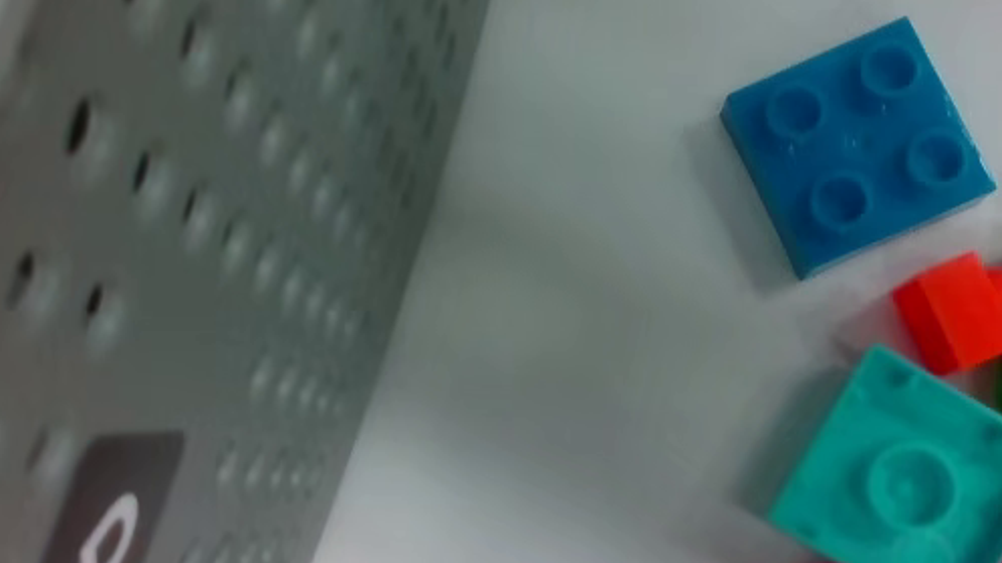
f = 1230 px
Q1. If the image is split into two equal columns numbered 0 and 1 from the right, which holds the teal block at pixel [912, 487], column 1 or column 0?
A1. column 0

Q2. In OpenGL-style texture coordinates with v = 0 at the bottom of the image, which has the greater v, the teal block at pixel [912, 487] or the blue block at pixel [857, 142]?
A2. the blue block

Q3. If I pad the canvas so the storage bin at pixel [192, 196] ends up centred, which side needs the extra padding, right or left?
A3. left

